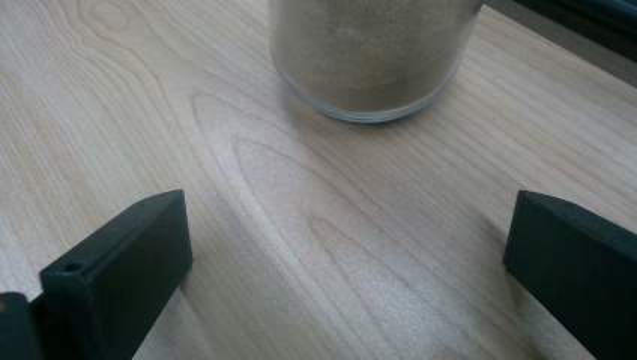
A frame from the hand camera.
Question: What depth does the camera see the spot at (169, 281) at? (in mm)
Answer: About 75 millimeters

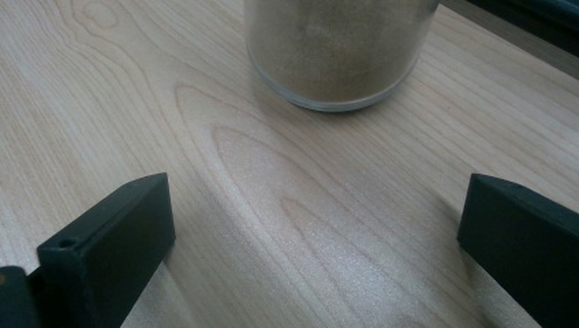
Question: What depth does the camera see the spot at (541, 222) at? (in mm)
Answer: About 60 millimeters

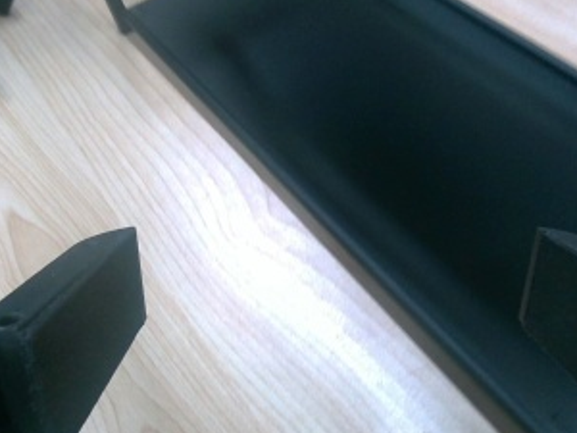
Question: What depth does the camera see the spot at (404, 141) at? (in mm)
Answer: About 250 millimeters

